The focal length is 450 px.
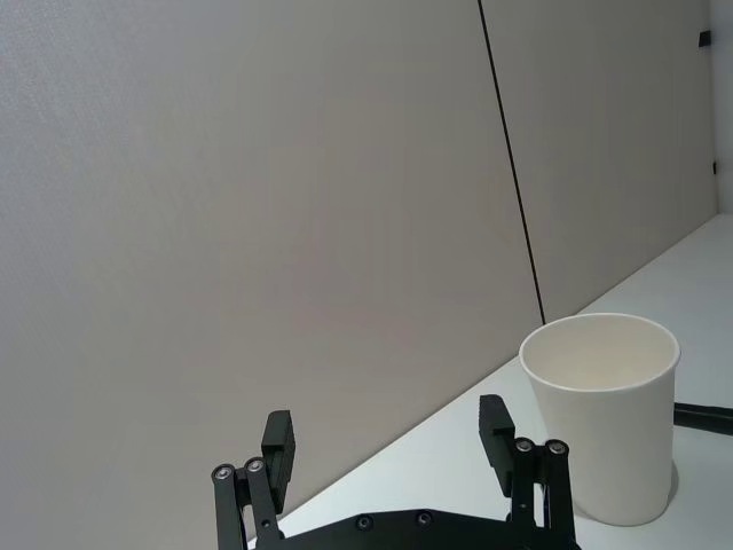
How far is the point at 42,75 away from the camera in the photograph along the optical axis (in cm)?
26.3

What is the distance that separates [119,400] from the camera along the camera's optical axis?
0.298 metres

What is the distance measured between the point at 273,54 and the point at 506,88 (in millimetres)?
244

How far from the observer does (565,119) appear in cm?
50.2

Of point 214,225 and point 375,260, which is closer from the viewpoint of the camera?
point 214,225

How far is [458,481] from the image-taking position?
0.356 meters

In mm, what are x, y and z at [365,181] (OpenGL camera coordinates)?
(-2, 73, -380)

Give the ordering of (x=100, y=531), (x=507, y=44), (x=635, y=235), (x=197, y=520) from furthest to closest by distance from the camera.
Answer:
(x=635, y=235)
(x=507, y=44)
(x=197, y=520)
(x=100, y=531)

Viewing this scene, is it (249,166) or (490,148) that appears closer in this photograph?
(249,166)

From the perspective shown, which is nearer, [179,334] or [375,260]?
[179,334]

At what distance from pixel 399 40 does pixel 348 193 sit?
0.458 feet

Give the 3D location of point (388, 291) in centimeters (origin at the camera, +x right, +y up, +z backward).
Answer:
(1.8, -2.0, -40.2)

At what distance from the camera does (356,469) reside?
39.8 centimetres

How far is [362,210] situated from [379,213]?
1.7 cm

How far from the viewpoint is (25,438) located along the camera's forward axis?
0.896 feet

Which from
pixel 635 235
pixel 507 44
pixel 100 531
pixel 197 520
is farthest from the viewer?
pixel 635 235

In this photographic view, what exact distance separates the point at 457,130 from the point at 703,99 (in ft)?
1.540

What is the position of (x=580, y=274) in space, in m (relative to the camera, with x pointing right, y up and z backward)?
(0.255, -0.007, -0.541)

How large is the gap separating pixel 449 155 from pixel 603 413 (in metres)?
0.262

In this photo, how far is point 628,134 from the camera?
0.563 metres

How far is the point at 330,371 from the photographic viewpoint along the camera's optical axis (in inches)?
14.90

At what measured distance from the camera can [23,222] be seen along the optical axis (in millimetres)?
264

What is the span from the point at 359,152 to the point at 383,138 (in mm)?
28
